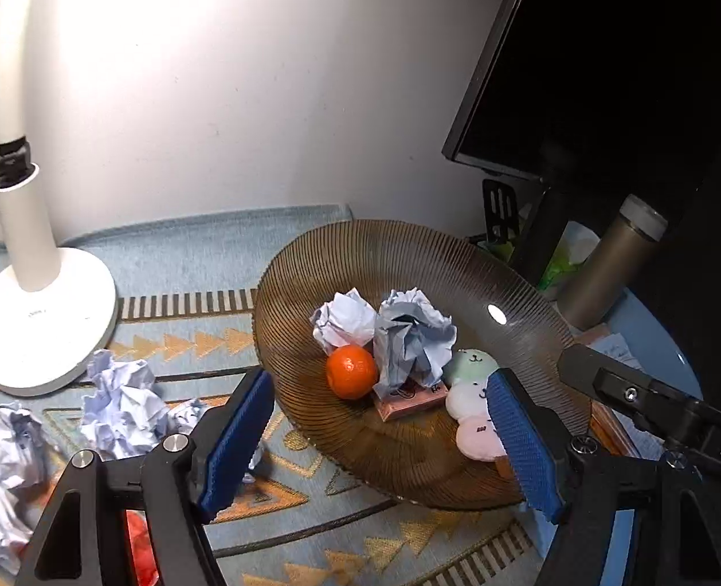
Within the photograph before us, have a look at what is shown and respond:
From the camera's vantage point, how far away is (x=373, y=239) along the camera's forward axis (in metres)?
0.33

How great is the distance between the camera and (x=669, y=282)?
0.36 m

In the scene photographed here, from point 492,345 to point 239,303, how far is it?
0.24 m

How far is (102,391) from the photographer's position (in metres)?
0.17

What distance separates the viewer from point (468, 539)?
19.4 cm

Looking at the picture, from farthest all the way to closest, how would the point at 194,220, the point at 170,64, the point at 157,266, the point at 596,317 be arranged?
the point at 596,317 → the point at 194,220 → the point at 157,266 → the point at 170,64

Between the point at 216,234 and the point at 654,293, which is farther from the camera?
the point at 654,293

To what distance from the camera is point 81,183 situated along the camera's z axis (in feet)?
0.79

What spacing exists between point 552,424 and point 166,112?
33.4 cm

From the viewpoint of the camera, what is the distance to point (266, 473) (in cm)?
20.1

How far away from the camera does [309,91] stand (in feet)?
0.93

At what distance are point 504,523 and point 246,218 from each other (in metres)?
0.37

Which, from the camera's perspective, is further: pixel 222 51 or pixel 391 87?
pixel 391 87

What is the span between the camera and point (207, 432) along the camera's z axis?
0.08m

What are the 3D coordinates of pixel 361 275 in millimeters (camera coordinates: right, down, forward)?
(1, -17, 339)

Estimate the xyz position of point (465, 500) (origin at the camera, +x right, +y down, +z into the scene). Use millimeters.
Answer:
(59, 120, 171)

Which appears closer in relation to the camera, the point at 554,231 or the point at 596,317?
the point at 554,231

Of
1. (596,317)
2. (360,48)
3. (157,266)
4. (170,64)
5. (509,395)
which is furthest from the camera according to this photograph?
(596,317)

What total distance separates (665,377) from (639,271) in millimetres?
160

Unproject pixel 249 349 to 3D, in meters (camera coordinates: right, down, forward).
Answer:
(-0.089, 0.046, 0.270)

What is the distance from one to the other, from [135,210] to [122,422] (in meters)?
0.22

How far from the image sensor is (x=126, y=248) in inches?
11.62

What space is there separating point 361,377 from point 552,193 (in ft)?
0.94
